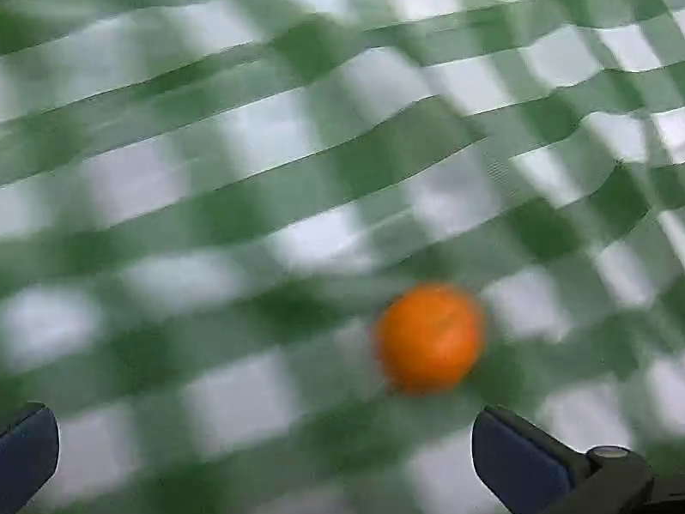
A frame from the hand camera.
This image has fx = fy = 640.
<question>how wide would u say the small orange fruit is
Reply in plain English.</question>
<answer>Approximately 42 mm.</answer>
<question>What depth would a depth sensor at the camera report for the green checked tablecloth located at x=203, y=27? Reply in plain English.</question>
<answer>269 mm, roughly.</answer>
